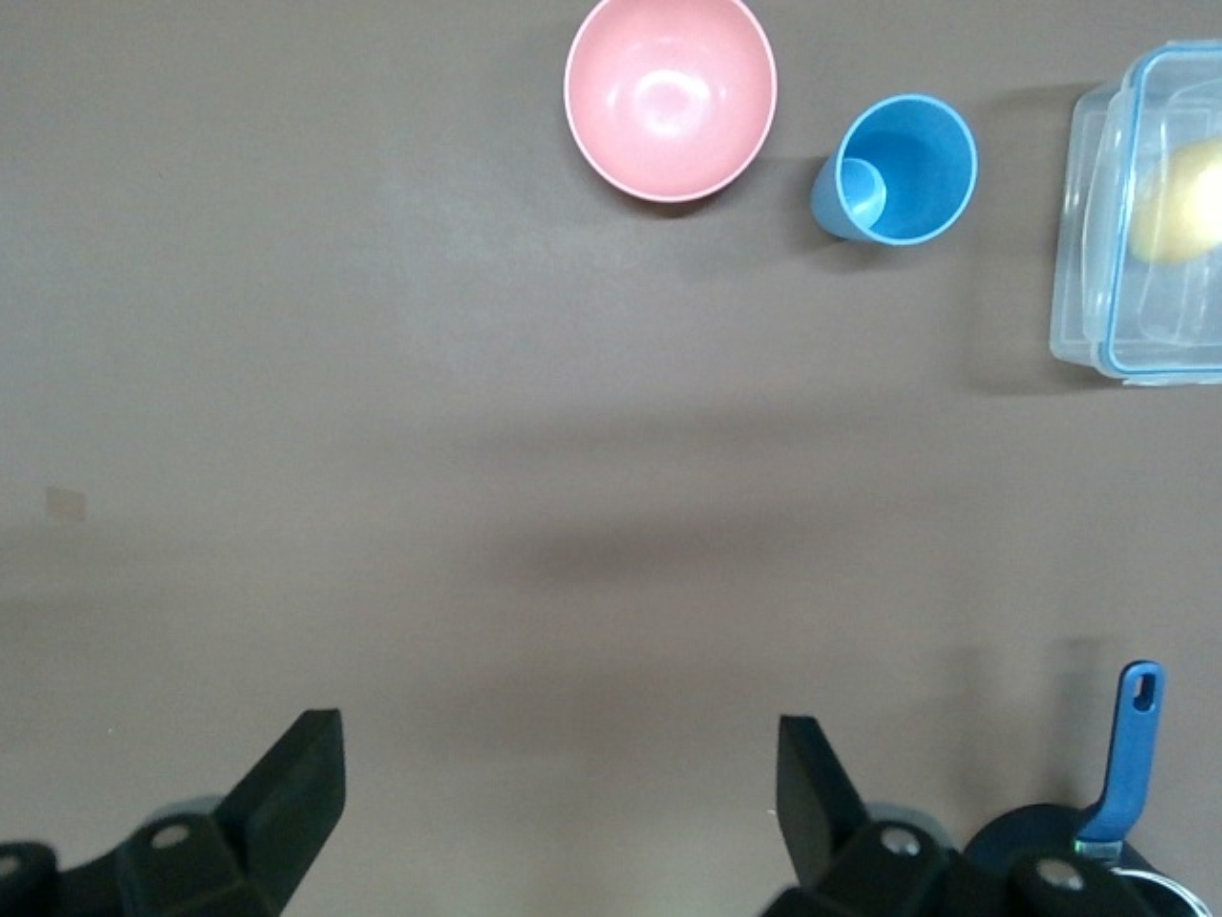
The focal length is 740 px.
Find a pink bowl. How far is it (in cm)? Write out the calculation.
Location: (669, 77)
Edge pixels: (566, 101), (776, 101)
Span in pixels = 776 - 566 = 210 px
Real span ≈ 13.7 cm
Distance = focal length * real span / span in pixels = 740 * 13.7 / 210 = 48.3 cm
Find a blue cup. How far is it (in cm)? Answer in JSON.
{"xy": [898, 182], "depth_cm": 51.0}
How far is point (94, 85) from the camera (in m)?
0.510
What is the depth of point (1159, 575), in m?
0.591
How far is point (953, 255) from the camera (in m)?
0.542
